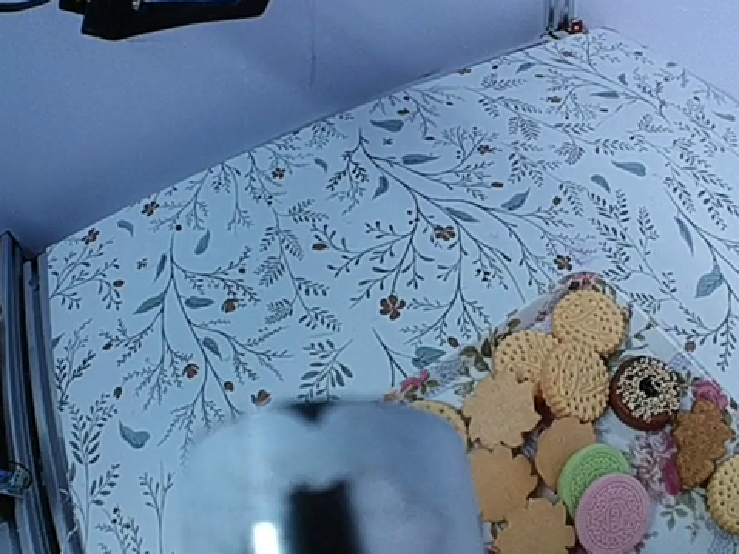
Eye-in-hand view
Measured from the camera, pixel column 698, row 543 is 221 mm away.
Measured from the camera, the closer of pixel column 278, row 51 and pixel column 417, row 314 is pixel column 417, row 314.
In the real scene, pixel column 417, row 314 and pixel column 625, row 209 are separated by 192 mm, point to point.
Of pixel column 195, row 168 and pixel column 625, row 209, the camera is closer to pixel column 625, row 209.
